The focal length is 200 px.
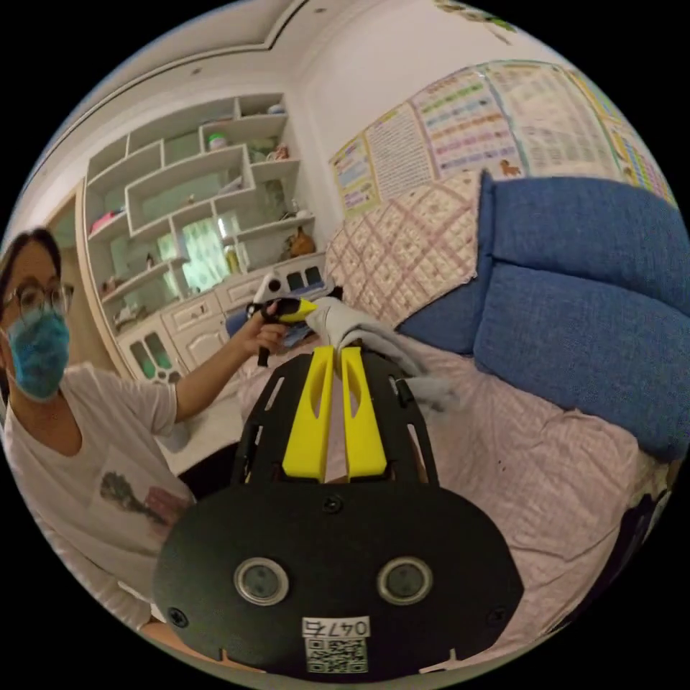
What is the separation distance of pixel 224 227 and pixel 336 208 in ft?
5.459

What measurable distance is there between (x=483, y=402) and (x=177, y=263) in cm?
308.8

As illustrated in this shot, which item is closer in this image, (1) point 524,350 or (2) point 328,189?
(1) point 524,350

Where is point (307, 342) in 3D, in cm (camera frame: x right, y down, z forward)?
(-31.3, -8.1, 153.2)

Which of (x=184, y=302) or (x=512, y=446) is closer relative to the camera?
(x=512, y=446)

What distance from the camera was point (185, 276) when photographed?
7.001ft

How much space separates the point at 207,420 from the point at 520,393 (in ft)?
10.494

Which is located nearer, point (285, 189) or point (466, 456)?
point (466, 456)

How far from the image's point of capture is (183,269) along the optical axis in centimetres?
209.0

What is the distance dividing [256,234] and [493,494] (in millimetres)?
3037

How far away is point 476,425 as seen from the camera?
23.54 inches

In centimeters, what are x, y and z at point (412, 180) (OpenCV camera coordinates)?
(51.3, -136.8, 122.3)

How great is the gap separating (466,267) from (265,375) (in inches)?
50.96

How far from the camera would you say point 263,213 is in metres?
2.589

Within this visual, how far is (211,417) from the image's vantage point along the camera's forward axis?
234.3 cm

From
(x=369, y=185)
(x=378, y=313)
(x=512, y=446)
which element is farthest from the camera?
(x=369, y=185)

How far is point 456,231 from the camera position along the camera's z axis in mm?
736

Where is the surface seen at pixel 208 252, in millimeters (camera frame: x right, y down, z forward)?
(-1908, -1370, 2208)

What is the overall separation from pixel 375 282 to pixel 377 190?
1.171m

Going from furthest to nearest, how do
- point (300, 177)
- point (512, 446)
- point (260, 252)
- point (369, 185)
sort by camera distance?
1. point (260, 252)
2. point (300, 177)
3. point (369, 185)
4. point (512, 446)

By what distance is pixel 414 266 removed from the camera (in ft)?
3.096

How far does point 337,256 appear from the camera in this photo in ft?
5.436

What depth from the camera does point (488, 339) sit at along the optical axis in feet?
2.380
